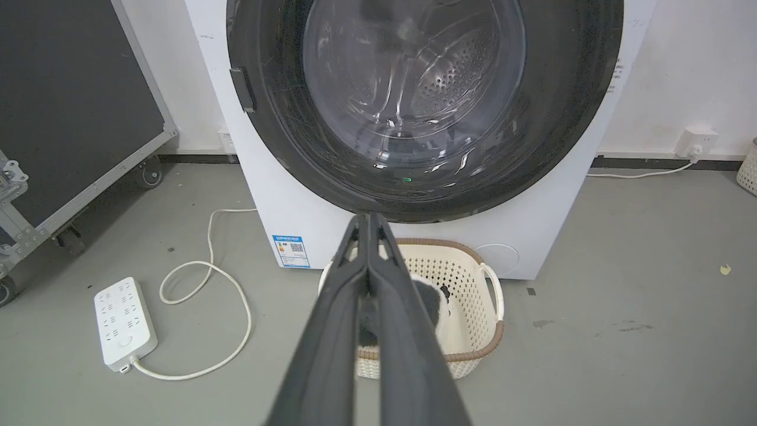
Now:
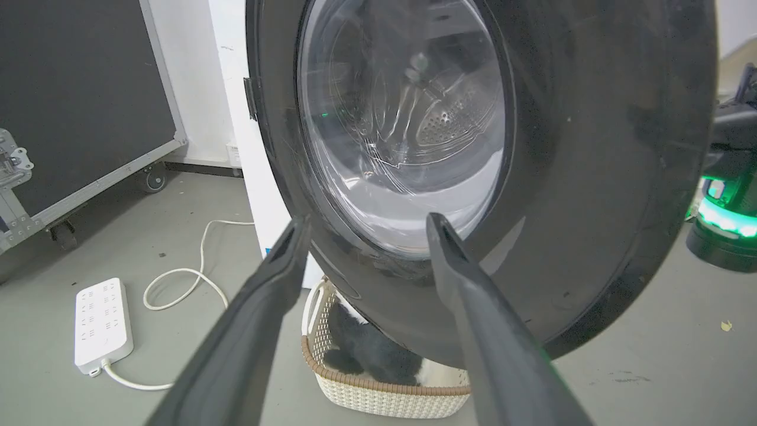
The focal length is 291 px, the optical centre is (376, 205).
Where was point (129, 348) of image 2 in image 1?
[154, 343]
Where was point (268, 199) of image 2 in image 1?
[269, 188]
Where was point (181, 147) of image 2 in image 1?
[172, 138]
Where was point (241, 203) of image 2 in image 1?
[241, 190]
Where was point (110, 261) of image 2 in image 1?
[121, 261]
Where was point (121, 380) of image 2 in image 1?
[151, 374]
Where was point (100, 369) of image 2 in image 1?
[130, 365]
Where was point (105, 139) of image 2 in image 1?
[95, 140]
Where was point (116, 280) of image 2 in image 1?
[130, 279]
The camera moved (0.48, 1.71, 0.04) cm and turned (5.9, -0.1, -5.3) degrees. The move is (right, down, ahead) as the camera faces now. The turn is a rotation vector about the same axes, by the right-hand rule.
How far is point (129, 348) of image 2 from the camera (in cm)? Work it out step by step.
Match in image 1: (154, 343)
Lens distortion: too large to triangulate
Depth ≈ 56.9 cm
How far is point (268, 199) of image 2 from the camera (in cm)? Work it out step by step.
Match in image 1: (269, 188)
Lens distortion: small
Without the rotation = (269, 188) rotated by (-5.9, 0.1, 5.3) degrees = (270, 208)
Disparity in y = 208 - 199 = 9 px, too small to triangulate
Depth ≈ 55.7 cm
